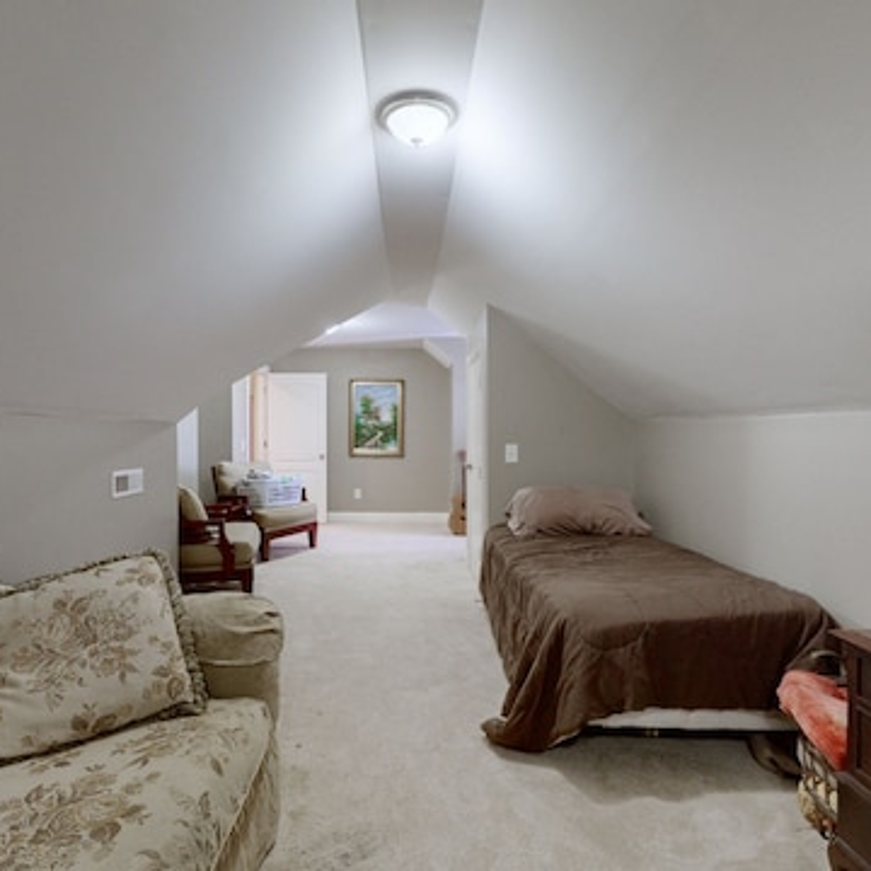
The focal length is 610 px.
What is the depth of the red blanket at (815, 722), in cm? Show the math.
Edges: (780, 680), (846, 758)
Real span ≈ 29.6 cm
Span in pixels = √((846 − 780)² + (758 − 680)²) = 102 px
Depth = focal length × real span / span in pixels = 610 × 29.6 / 102 = 177.0 cm
